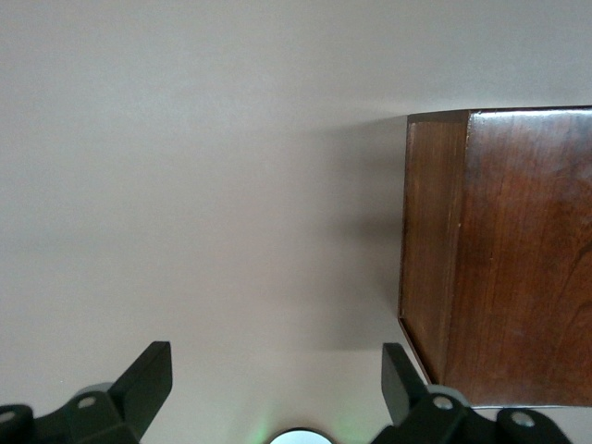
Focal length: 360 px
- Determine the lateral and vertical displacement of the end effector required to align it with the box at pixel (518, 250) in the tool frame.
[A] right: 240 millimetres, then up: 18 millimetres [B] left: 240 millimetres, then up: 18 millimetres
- [A]
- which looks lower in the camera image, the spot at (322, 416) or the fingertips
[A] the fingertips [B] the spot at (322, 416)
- [B]
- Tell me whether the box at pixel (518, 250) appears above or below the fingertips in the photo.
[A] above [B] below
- [A]
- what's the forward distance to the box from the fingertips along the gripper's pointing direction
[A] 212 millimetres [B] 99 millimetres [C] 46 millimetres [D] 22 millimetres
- [A]
